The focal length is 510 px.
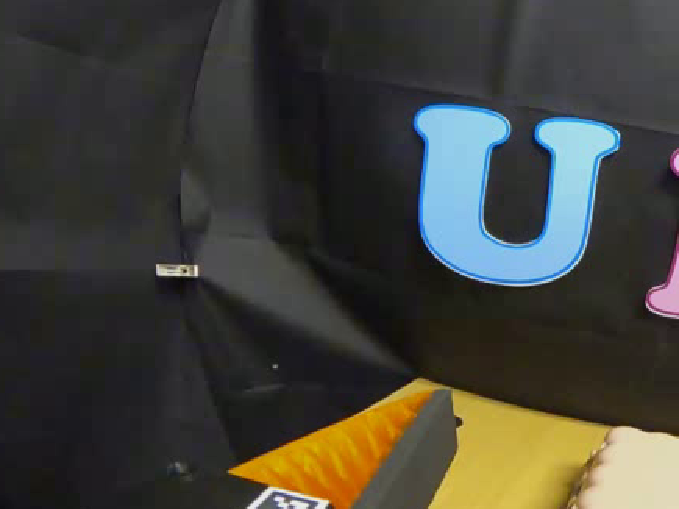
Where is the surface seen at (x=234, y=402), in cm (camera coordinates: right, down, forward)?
(-25.8, 35.9, 105.6)

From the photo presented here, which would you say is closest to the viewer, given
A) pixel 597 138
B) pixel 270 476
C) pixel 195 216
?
pixel 270 476

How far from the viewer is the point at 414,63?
2.596 ft

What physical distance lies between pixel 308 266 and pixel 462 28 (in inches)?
22.73

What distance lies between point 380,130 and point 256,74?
316 millimetres

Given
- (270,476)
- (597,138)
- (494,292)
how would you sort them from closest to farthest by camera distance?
(270,476)
(597,138)
(494,292)

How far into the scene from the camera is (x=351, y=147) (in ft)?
2.90

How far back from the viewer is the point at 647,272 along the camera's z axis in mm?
666

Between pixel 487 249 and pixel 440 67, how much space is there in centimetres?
35.3

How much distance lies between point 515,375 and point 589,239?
337 millimetres

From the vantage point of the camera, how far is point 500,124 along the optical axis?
736mm

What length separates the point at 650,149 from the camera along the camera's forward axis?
622mm

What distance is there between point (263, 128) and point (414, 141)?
12.91 inches

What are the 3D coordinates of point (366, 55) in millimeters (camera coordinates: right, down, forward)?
(26, -392, 834)

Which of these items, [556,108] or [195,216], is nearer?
[556,108]

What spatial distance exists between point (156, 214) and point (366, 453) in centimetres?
93.6

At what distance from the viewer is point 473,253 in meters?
0.81

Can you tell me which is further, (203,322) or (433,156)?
(203,322)

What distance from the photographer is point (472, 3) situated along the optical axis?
2.366 feet

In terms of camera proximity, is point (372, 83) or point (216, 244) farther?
point (216, 244)

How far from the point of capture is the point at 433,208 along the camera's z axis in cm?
82.4

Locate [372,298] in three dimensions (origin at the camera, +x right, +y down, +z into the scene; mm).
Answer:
(59, 94, 954)

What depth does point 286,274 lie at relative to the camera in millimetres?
1015
